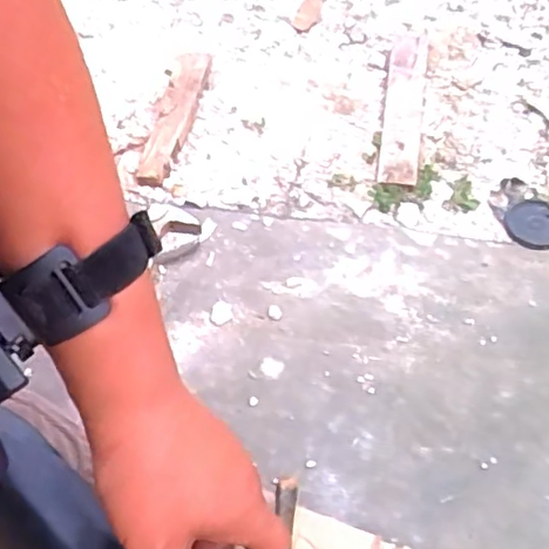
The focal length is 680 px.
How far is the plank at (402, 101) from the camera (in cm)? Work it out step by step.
Edges: (411, 35), (395, 185)
Real size ≈ 16.5 cm
Size in pixels = √((411 - 395)² + (185 - 35)²) = 151 px
Distance = focal length · real size / size in pixels = 680 · 16.5 / 151 = 74.3 cm
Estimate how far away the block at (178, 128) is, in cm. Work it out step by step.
Edges: (197, 53), (150, 186)
Real size ≈ 15.4 cm
Size in pixels = √((197 - 150)² + (186 - 53)²) = 141 px
Distance = focal length · real size / size in pixels = 680 · 15.4 / 141 = 74.3 cm
